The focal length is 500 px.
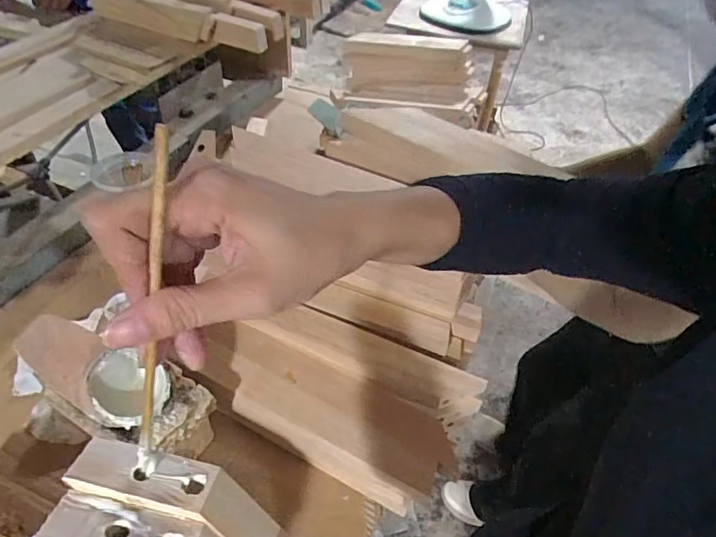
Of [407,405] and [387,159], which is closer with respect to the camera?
[407,405]

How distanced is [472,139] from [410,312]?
0.984 feet

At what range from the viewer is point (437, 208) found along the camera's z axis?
303 mm

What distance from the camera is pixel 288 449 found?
0.698 m

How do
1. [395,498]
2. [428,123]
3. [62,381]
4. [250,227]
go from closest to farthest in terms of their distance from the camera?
[250,227] < [62,381] < [395,498] < [428,123]

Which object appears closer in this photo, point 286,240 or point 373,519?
point 286,240

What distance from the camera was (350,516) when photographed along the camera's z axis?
0.654 metres

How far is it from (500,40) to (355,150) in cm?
143.2

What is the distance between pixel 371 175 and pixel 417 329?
23.7cm

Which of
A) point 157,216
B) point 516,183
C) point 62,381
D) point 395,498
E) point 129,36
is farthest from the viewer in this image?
point 129,36

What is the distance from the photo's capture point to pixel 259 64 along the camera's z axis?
1249mm

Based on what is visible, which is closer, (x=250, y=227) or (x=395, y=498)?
(x=250, y=227)

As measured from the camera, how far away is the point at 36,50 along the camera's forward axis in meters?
0.900

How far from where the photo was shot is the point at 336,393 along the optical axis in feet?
2.208

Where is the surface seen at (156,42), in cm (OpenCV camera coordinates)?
(-38.6, -43.4, 96.5)

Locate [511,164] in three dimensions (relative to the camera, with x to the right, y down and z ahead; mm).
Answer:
(253, -171, 828)

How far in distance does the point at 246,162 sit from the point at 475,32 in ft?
4.601

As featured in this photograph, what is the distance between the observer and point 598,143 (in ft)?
8.657

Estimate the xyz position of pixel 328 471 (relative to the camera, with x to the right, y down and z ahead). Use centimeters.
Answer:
(-4.0, 27.5, 68.0)

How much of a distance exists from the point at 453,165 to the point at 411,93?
44.6 centimetres

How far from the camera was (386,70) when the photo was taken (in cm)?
117.9

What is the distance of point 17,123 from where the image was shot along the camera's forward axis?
0.774 metres

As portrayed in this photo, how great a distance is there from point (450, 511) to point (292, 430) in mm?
855
